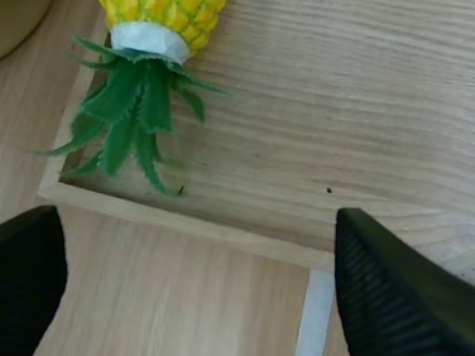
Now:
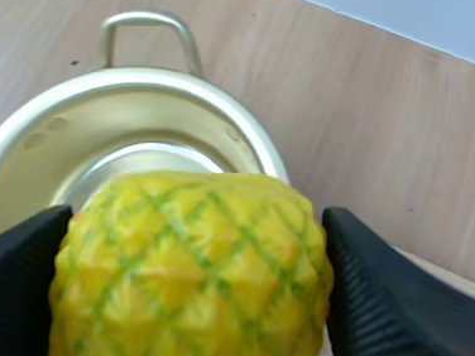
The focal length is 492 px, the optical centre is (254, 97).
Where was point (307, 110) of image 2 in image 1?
out of view
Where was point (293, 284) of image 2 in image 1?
moved
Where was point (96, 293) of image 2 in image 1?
moved
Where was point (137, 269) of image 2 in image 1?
moved
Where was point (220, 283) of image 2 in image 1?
moved
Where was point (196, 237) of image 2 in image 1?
moved
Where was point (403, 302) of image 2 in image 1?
on the gripper
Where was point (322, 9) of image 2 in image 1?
out of view
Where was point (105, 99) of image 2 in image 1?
out of view
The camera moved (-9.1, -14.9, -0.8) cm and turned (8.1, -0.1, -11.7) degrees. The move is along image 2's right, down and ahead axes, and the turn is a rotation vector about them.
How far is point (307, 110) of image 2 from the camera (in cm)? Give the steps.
In image 1: out of view, so can't triangulate
Depth: about 32.4 cm
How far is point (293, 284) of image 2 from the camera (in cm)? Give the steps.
In image 1: it moved, so can't triangulate
Depth: about 9.2 cm
